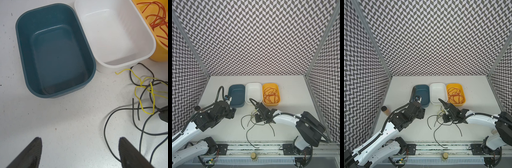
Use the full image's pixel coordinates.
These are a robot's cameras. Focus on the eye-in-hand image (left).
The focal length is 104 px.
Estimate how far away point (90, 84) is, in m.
0.30
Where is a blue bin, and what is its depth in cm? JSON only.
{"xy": [27, 48], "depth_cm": 30.0}
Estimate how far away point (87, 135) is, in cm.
26.1
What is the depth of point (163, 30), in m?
0.36
